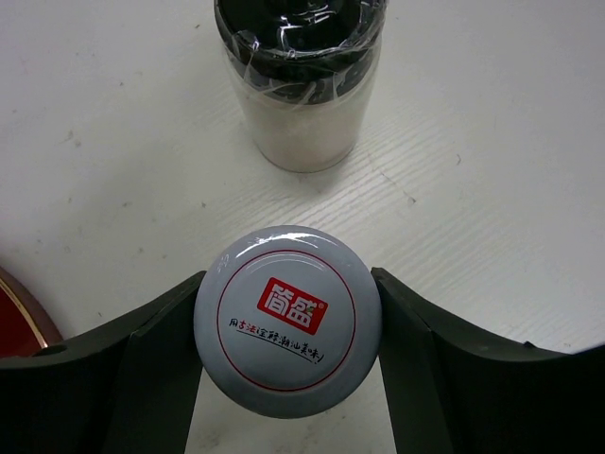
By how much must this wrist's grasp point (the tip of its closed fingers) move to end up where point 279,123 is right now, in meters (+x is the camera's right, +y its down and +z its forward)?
(-0.006, -0.064, 0.008)

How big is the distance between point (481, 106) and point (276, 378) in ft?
0.676

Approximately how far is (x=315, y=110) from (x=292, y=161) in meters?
0.065

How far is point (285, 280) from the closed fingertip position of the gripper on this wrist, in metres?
0.039

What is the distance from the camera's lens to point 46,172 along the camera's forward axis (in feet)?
0.748

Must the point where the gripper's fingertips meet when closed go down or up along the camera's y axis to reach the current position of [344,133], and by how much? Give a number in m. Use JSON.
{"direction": "up", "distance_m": 0.066}

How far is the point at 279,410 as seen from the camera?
0.106 metres

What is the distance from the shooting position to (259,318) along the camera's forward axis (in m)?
0.108

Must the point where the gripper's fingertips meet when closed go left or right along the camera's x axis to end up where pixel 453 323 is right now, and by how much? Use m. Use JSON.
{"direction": "right", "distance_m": 0.041}

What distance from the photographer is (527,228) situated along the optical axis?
0.708 ft

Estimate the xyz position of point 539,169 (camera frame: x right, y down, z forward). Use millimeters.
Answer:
(141, -36, 221)

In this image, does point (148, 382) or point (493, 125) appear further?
point (493, 125)

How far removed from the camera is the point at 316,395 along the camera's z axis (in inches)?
4.18

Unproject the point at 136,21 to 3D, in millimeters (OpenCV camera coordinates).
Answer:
(-110, -137, 241)

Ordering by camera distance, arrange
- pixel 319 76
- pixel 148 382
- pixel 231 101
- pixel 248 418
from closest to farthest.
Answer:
pixel 148 382 → pixel 319 76 → pixel 248 418 → pixel 231 101

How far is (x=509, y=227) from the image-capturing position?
0.709ft

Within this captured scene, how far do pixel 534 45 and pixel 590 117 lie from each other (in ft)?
0.185

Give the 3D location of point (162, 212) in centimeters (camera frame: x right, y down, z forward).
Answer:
(-8.5, -1.1, 22.3)

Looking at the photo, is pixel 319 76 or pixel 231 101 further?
pixel 231 101

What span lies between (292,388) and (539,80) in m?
0.238

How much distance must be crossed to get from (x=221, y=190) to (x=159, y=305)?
0.129m

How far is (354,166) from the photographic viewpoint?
0.223 m

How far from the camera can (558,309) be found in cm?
20.8

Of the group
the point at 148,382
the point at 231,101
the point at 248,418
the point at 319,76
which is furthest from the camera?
the point at 231,101

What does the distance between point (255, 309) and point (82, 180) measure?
0.178m

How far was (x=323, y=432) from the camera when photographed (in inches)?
8.00

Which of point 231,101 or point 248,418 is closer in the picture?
point 248,418
